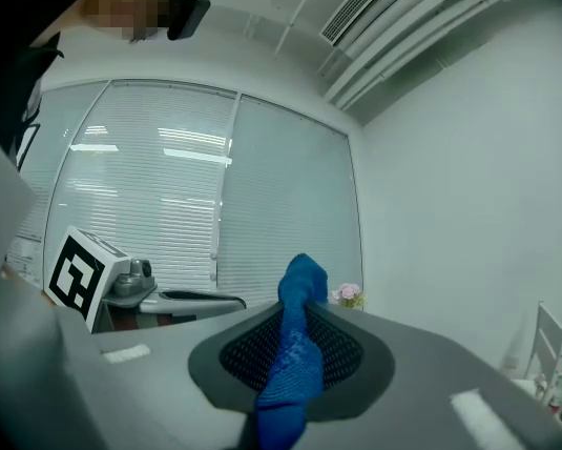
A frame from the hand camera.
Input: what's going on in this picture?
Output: it's a wide-angle view of a pale room with big windows and blinds, with a blue fabric item in front of a dark mesh piece, a black and white marker cube, and some pink flowers in the background.
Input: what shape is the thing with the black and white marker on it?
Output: it's shaped like a cube.
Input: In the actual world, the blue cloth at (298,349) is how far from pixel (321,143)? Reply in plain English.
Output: The segment joining the blue cloth at (298,349) and pixel (321,143) has a length of 1.48 m.
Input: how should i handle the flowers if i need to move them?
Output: gently, without squeezing the petals
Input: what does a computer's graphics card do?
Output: it processes and renders the images that get shown on the screen.
